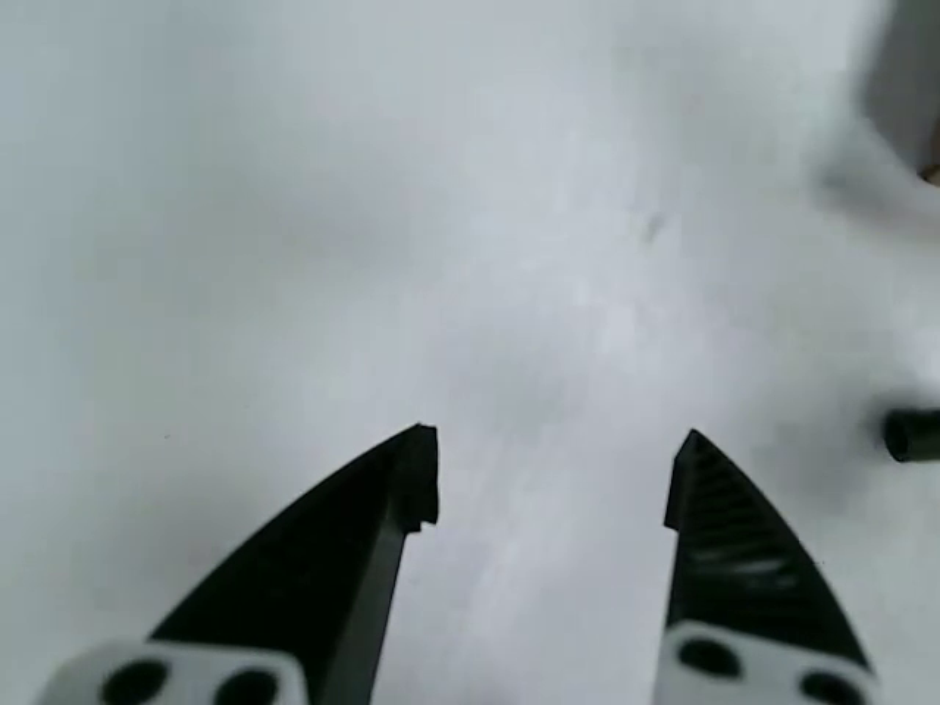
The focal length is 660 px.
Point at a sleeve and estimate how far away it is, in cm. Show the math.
Location: (911, 432)
Endpoints: (910, 409), (910, 461)
Span in the image = 461 - 409 = 52 px
Real span: about 1.9 cm
Distance from the camera = focal length * real span / span in the image = 660 * 1.9 / 52 = 24.1 cm
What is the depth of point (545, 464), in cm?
24.7
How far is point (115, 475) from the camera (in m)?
0.260
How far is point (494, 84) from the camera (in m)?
0.267
